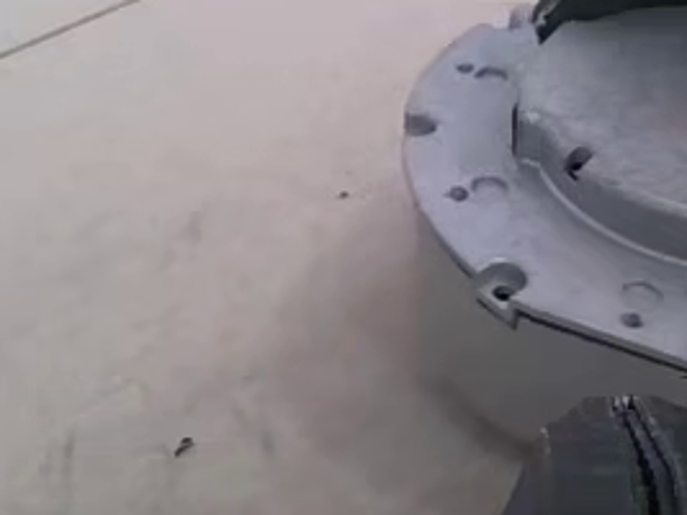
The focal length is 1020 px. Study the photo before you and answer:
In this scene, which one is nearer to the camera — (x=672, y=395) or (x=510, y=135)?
(x=672, y=395)

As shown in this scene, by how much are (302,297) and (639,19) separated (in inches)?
3.10

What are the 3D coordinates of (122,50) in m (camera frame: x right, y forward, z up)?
(-0.057, 0.286, 0.054)

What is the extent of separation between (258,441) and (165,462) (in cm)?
1.5

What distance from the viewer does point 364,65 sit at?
10.36 inches

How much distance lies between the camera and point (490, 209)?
0.147 meters

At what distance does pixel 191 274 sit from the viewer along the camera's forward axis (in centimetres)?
20.3

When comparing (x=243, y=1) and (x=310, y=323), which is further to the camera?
(x=243, y=1)

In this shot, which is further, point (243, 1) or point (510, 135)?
point (243, 1)

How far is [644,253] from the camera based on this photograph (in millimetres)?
137

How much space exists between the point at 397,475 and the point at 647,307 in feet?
0.162

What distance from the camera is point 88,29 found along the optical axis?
30.1 centimetres

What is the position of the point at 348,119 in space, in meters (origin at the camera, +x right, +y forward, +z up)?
(0.002, 0.242, 0.031)

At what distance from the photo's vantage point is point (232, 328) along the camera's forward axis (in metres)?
0.189

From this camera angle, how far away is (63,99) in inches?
10.58

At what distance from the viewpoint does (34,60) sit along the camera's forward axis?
0.946ft

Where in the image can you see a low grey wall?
(582, 392)
